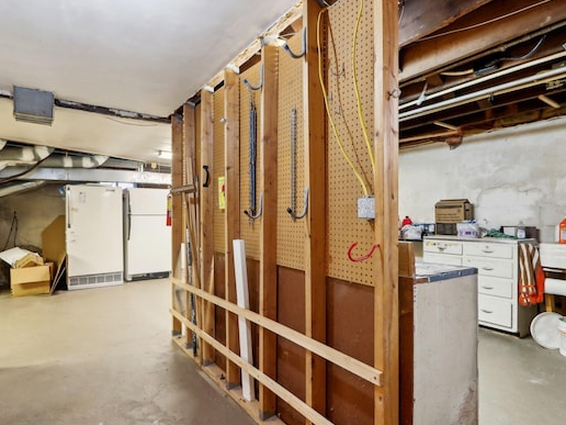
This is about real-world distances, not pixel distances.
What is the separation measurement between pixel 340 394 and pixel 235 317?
1051 millimetres

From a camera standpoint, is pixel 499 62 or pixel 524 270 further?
pixel 524 270

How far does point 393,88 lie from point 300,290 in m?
1.15

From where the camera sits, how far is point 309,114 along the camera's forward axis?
1.64m

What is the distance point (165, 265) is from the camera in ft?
21.6

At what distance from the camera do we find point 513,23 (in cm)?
191

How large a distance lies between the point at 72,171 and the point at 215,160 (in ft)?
13.6

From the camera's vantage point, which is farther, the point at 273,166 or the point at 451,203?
the point at 451,203

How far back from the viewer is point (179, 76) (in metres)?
2.57

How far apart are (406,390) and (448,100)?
8.68ft

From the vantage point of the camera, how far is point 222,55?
2259 mm

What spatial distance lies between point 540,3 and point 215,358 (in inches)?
130

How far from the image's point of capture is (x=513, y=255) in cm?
338

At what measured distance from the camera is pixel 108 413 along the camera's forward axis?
2.10 m

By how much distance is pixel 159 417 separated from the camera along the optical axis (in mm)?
2060

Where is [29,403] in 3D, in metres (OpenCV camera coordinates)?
(-1.84, 1.38, 2.20)

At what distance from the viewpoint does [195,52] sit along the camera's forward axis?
2190mm

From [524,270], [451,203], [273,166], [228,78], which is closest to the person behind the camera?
[273,166]

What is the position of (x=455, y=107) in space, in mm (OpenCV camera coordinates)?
(1803, -1098, 3405)

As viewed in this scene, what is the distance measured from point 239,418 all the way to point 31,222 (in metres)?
6.14

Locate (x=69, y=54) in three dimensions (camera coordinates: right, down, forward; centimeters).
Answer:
(-147, -108, 216)

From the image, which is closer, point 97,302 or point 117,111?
point 117,111

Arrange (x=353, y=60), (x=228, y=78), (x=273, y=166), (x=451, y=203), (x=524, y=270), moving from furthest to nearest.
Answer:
(x=451, y=203)
(x=524, y=270)
(x=228, y=78)
(x=273, y=166)
(x=353, y=60)
